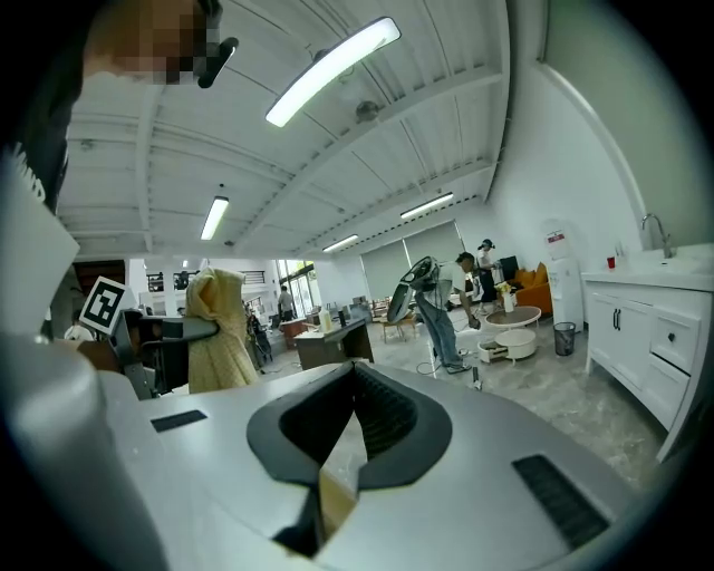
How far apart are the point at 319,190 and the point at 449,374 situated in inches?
124.94

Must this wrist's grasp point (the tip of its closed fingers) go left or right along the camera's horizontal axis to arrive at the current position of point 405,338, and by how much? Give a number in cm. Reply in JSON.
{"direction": "right", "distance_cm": 93.2}

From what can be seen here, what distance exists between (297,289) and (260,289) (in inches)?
42.08

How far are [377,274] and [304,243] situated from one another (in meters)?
2.318

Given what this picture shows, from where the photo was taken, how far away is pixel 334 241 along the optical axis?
14.444 feet

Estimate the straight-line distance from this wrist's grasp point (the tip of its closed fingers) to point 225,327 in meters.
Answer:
0.208

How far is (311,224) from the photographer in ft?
12.323

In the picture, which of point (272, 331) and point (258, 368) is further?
point (272, 331)

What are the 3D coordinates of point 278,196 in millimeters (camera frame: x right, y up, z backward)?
(-1222, 1336, -2279)

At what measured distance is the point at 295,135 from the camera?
4.744 feet

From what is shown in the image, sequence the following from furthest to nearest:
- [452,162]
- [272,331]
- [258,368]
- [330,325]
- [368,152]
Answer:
[272,331] → [258,368] → [452,162] → [368,152] → [330,325]

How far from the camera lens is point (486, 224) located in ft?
11.830

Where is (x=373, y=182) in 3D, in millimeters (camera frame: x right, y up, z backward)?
(265, 1785, -2693)

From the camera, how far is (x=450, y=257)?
13.807ft

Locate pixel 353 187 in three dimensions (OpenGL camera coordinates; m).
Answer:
(-0.088, 1.694, -2.738)

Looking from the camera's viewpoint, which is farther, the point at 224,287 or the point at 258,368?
the point at 258,368

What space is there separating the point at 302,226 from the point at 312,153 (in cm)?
209.5

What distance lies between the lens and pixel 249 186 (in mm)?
1985

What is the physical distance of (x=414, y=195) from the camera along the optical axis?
3.063 metres

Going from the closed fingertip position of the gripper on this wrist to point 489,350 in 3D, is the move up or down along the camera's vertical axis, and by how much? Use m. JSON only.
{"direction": "down", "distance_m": 0.642}

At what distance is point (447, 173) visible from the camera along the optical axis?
103.42 inches

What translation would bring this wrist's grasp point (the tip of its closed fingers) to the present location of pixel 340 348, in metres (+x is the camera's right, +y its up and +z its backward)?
(-0.205, -0.744, -1.884)

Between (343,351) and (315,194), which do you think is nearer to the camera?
(343,351)

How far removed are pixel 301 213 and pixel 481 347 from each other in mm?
3651

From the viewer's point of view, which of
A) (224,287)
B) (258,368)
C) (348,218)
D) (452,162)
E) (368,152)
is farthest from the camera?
(348,218)

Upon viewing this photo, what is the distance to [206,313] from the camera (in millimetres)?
178

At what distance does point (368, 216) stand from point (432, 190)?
1463 millimetres
